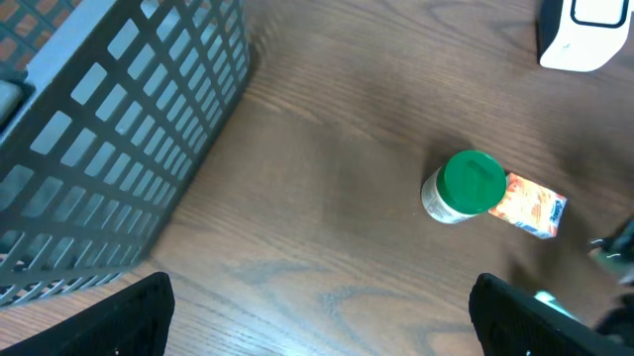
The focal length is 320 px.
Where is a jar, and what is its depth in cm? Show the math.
Location: (463, 191)
Edges: (431, 217), (496, 161)
Apparent size = √((496 − 431)² + (217 − 161)²) = 86 px
Actual size ≈ 9.7 cm
Distance from the camera = focal length × actual size ÷ apparent size = 320 × 9.7 ÷ 86 = 36.1 cm
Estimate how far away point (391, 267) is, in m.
0.39
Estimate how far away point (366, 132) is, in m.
0.44
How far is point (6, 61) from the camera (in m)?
0.34
